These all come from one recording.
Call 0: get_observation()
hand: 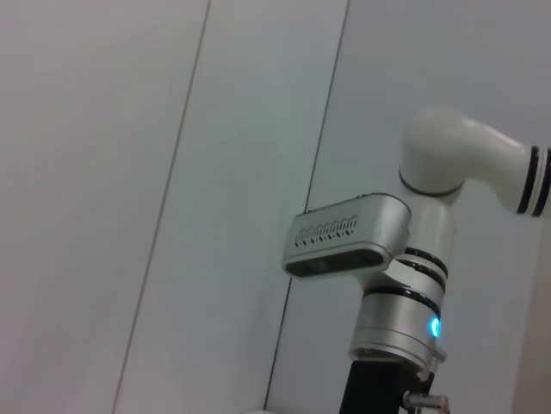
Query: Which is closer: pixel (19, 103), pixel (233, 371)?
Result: Pixel (19, 103).
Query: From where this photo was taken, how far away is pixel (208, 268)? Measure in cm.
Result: 71.6 centimetres.
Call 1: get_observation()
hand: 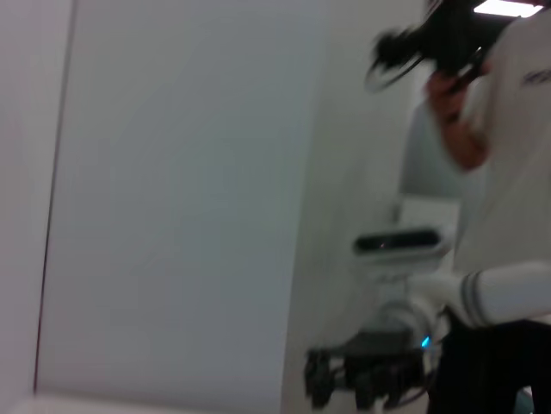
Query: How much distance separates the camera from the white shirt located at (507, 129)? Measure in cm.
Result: 103.3 centimetres.
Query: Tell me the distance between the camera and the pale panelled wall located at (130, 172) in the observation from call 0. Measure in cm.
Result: 56.9 centimetres.
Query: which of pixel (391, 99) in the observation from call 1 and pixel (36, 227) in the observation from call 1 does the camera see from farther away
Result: Pixel (391, 99) in the observation from call 1.
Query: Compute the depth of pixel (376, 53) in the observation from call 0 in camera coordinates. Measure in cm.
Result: 98.4 centimetres.
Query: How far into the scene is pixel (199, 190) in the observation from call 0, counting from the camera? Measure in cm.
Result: 67.8 centimetres.
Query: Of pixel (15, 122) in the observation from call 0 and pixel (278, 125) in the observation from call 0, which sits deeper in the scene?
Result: Pixel (278, 125) in the observation from call 0.
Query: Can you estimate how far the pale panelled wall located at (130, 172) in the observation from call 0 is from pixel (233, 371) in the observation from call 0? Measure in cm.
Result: 38.5 centimetres.
